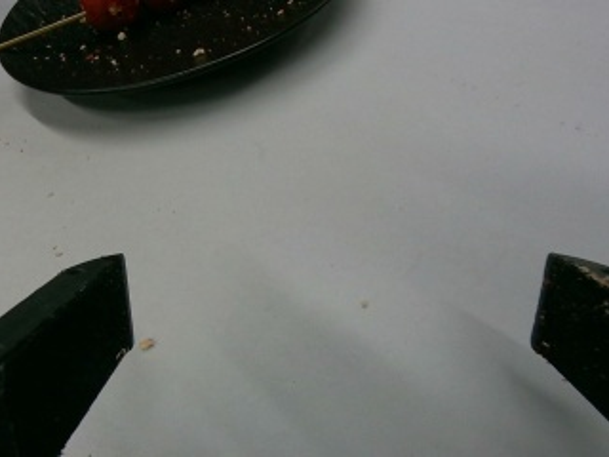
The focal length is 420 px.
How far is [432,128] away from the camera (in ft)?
0.536

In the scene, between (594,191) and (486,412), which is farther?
(594,191)

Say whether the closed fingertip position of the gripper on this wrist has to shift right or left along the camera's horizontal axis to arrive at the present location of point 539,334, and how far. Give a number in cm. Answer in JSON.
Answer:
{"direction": "right", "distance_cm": 4.4}

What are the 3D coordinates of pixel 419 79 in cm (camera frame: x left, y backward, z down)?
(-5.0, -18.3, -6.6)

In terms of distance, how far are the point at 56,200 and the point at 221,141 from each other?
7.5cm

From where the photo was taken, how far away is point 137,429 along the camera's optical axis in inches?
4.49

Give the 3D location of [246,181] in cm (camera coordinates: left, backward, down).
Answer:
(2.3, -16.2, -1.8)

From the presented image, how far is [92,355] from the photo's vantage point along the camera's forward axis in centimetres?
7.2

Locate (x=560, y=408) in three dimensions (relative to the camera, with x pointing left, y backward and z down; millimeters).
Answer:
(-62, -102, 44)

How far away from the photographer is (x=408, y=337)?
4.62 inches

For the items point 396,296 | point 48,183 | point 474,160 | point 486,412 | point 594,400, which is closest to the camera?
point 594,400

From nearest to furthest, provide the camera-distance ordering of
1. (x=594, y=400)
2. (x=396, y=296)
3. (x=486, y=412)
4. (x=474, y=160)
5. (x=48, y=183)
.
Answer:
(x=594, y=400), (x=486, y=412), (x=396, y=296), (x=474, y=160), (x=48, y=183)

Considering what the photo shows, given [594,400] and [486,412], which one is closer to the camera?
[594,400]

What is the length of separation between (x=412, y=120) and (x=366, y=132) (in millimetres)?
19

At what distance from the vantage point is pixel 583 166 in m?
0.142

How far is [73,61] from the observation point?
0.696ft

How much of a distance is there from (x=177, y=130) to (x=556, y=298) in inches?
6.41

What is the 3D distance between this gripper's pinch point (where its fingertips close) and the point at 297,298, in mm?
24

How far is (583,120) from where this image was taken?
0.154 metres

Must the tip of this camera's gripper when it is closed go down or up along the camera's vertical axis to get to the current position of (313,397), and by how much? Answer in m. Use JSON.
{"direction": "down", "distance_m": 0.039}

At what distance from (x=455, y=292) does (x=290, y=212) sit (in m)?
0.062

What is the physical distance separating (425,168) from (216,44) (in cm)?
12.2

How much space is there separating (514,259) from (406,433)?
0.199 feet

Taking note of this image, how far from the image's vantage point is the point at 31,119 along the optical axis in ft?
0.700

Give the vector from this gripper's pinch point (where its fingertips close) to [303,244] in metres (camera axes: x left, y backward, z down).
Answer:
(0.006, -0.029, -0.001)

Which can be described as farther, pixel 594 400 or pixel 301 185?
pixel 301 185

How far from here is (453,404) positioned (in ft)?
0.347
